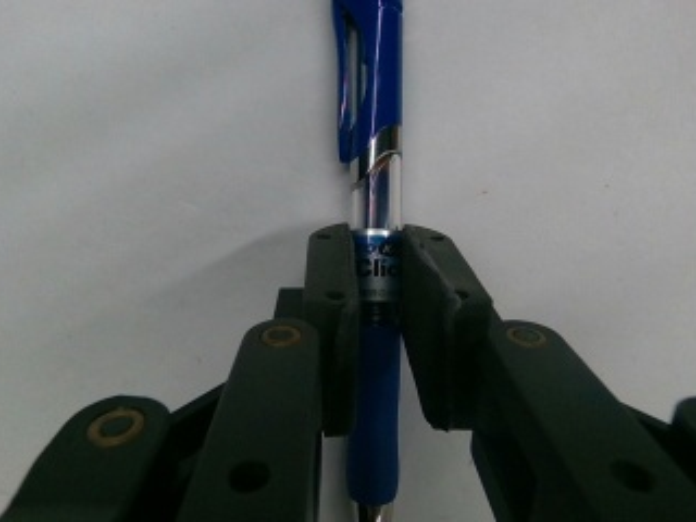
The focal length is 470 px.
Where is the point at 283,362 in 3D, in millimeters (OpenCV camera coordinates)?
(-9, 14, 66)

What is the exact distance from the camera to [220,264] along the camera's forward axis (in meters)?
0.107

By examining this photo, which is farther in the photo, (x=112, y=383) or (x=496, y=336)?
(x=112, y=383)

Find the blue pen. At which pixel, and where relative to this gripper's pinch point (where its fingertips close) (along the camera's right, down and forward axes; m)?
[375,164], offset (-0.004, -0.025, -0.020)

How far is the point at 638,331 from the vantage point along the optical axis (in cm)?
11.7

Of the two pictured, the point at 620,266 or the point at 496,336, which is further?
the point at 620,266

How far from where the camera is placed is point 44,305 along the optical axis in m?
0.103

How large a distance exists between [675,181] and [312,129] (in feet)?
0.299

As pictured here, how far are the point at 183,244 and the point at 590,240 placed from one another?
0.318ft

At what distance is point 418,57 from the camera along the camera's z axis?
4.39 inches

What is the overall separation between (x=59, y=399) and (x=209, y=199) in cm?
5.6

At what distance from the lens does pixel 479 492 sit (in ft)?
0.377

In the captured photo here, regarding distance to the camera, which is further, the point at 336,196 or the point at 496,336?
the point at 336,196

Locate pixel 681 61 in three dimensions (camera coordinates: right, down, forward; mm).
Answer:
(83, -50, 118)

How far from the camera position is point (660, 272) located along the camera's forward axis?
4.62 inches

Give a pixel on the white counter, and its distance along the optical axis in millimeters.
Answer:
(46, 164), 104 millimeters

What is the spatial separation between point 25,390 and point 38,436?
1.1 centimetres

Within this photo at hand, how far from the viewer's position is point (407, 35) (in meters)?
0.111

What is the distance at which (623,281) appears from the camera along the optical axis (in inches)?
4.58
